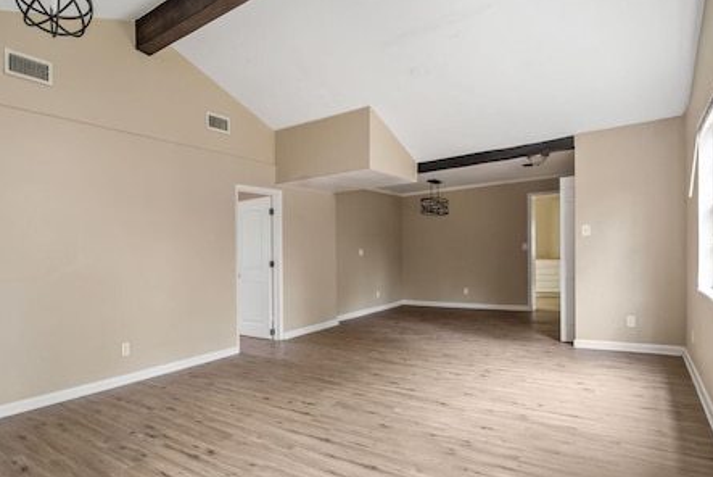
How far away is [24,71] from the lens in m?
3.18

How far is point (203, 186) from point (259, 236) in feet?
4.52

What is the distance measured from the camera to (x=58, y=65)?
11.2ft

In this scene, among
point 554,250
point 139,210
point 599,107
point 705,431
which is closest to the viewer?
point 705,431

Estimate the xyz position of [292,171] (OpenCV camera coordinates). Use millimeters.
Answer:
(-873, -855, 5522)

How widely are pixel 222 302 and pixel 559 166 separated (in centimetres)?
533

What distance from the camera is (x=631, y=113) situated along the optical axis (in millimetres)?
5021

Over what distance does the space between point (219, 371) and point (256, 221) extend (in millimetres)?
2300

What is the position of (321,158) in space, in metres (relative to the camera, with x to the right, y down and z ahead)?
(-0.48, -0.97, 5.30)

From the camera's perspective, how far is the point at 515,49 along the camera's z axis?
13.4ft

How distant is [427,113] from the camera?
5.15 m

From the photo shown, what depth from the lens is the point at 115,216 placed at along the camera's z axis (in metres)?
3.79

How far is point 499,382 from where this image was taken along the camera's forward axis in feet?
13.3

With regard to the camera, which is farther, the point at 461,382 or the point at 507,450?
the point at 461,382

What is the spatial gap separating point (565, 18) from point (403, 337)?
161 inches

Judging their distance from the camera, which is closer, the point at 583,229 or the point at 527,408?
the point at 527,408

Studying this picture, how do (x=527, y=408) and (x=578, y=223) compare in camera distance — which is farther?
(x=578, y=223)

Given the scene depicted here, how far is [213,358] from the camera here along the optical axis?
15.4 ft

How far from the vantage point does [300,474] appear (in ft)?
7.55

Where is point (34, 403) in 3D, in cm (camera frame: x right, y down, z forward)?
(-261, 134, 312)

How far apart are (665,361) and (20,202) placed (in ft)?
20.7

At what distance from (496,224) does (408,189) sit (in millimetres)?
1845

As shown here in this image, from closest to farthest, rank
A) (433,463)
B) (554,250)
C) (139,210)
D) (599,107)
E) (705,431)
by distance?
(433,463) → (705,431) → (139,210) → (599,107) → (554,250)
